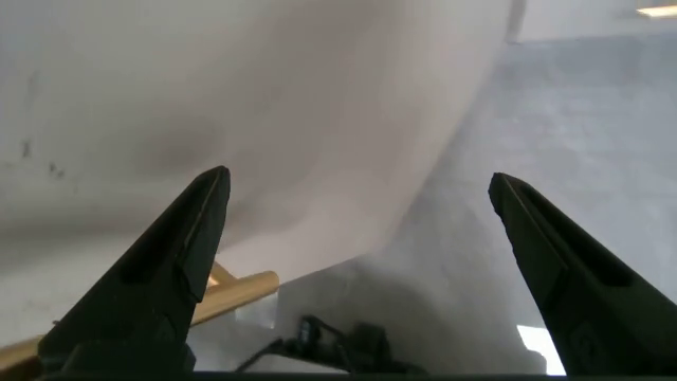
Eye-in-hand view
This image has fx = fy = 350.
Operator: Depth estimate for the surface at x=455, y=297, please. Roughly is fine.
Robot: 628 millimeters
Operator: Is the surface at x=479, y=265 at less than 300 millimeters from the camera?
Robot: no
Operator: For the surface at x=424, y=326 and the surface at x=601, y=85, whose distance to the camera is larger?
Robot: the surface at x=424, y=326
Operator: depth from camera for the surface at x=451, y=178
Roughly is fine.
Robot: 636 millimeters
